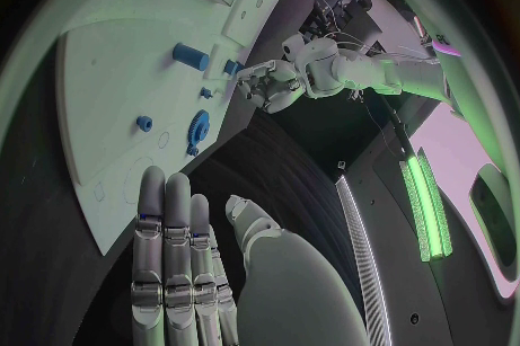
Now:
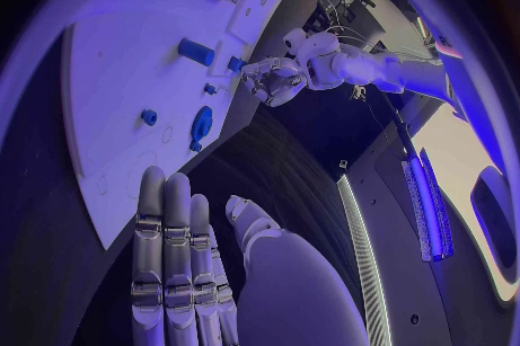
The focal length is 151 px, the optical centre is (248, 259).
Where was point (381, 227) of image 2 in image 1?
[380, 227]
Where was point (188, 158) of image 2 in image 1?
[186, 162]
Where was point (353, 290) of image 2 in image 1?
[353, 290]
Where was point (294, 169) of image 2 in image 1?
[293, 171]
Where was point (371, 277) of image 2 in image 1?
[371, 278]
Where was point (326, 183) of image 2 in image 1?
[325, 184]
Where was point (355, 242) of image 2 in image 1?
[354, 242]
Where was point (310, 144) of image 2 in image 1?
[308, 146]
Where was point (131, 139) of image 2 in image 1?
[127, 145]
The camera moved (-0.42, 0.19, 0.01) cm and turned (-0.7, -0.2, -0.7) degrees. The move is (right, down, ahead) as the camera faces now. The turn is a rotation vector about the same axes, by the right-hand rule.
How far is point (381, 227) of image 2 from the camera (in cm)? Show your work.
Same point in image 1: (380, 227)
Lens distortion: too large to triangulate
Depth by eye ≈ 149.9 cm
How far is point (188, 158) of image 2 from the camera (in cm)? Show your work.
Same point in image 1: (186, 162)
Lens distortion: too large to triangulate
Depth by eye ≈ 31.3 cm
